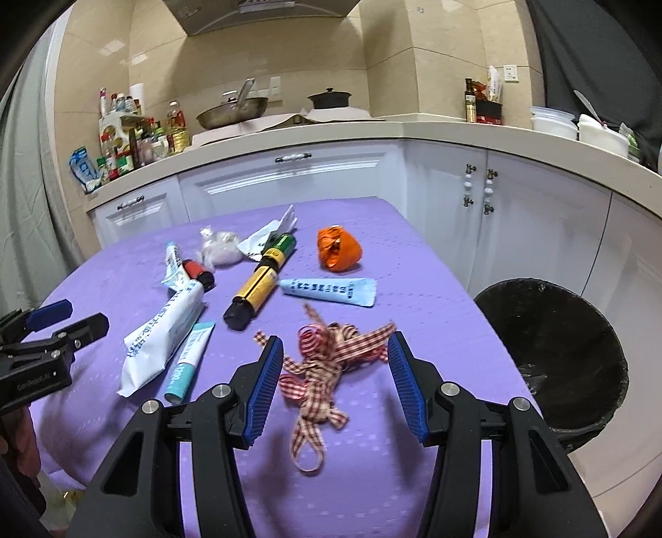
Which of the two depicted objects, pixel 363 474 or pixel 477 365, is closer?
pixel 363 474

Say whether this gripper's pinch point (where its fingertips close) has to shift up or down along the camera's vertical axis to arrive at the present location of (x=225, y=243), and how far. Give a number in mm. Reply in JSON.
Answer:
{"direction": "up", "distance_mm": 81}

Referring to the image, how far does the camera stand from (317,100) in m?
0.910

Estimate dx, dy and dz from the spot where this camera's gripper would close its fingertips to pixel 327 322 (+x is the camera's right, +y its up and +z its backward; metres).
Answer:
(-0.007, 0.002, -0.071)

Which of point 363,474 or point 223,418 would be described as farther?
point 363,474

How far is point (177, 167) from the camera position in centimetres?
64.9

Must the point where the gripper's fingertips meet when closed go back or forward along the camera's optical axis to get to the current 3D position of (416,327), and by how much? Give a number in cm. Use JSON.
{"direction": "forward", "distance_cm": 5.9}

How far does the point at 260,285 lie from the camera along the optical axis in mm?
223

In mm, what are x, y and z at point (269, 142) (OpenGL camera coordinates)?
(-207, 429, -703)

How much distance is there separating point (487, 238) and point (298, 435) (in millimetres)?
657

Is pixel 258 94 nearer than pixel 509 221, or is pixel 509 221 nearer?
pixel 509 221

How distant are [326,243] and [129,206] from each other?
0.844m

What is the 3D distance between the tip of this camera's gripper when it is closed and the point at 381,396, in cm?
4.6

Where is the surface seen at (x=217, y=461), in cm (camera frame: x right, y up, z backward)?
(-3.0, -4.6, -4.7)

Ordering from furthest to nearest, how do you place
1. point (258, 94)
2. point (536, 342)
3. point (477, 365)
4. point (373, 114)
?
point (373, 114) → point (258, 94) → point (536, 342) → point (477, 365)

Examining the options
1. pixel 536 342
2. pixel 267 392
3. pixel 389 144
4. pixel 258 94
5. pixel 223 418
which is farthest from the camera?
pixel 258 94

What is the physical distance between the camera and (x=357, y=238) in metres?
0.330

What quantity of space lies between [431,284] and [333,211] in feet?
0.834

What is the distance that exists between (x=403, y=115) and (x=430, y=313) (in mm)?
1063

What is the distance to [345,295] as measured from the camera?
213 mm

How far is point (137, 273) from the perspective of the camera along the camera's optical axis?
318 mm

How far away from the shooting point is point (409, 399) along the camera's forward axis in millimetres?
82

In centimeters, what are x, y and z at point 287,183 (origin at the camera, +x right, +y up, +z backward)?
(-15.9, 31.6, -80.0)

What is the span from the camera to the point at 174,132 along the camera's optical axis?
81.1 cm

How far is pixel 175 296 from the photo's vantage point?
196 mm

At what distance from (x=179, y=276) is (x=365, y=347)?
21.8 cm

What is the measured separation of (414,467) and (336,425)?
50mm
